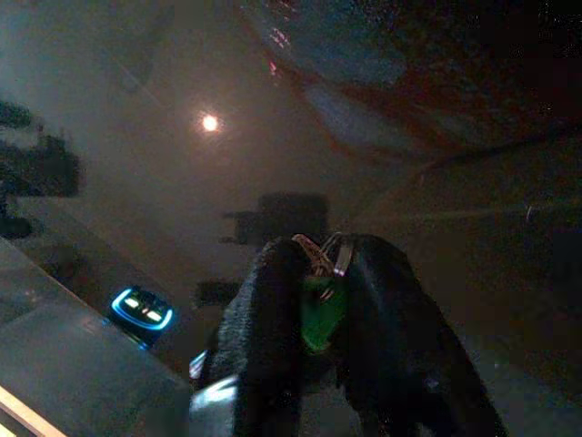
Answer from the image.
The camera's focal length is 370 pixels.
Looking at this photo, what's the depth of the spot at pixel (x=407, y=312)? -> Depth: 66 millimetres.
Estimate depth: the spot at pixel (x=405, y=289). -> About 71 millimetres.
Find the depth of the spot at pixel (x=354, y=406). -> Maybe 72 millimetres.
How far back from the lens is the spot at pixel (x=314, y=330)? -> 81 millimetres from the camera.
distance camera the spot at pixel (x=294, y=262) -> That's 83 millimetres.
